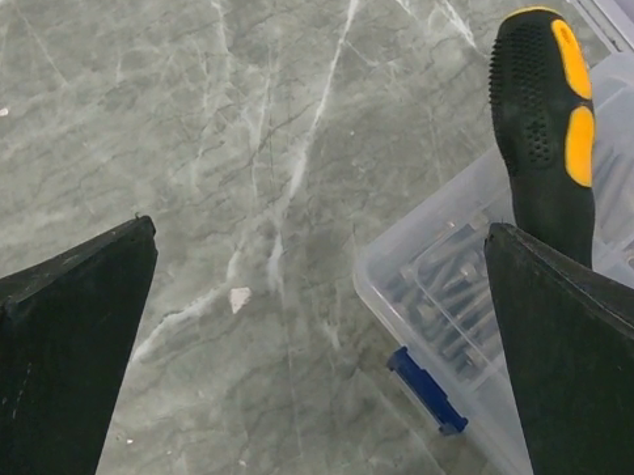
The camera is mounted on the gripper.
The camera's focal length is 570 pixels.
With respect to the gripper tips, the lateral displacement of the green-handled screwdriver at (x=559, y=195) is 6.3 cm to the right.
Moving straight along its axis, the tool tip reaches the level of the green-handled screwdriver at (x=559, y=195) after 0.8 cm.
